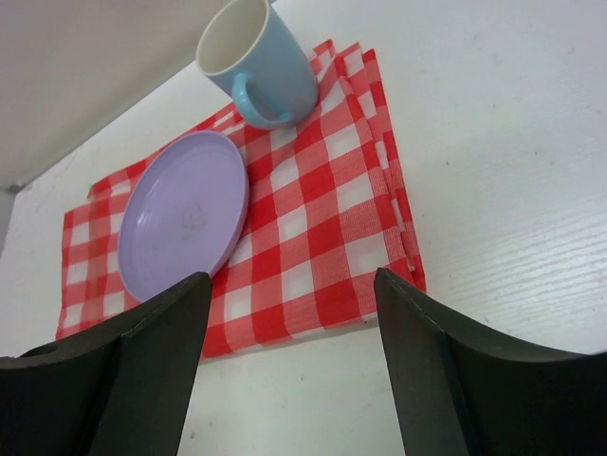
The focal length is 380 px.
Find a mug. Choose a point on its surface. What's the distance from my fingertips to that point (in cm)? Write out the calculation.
Where the fingertips would meet: pixel (292, 279), depth ≈ 14.9 cm
Mug: pixel (249, 54), depth ≈ 29.3 cm
Forward = object depth - fingertip depth = 29.3 - 14.9 = 14.4 cm
Right of the fingertips ≈ -3.8 cm
Down from the fingertips ≈ -15.8 cm
Distance = √(forward² + right² + down²) = √(14.4² + (-3.8)² + (-15.8)²) = 21.7 cm
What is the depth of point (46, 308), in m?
0.56
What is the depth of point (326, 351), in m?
0.30
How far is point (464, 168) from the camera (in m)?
0.28
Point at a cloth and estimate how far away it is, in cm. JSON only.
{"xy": [329, 218], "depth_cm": 31.1}
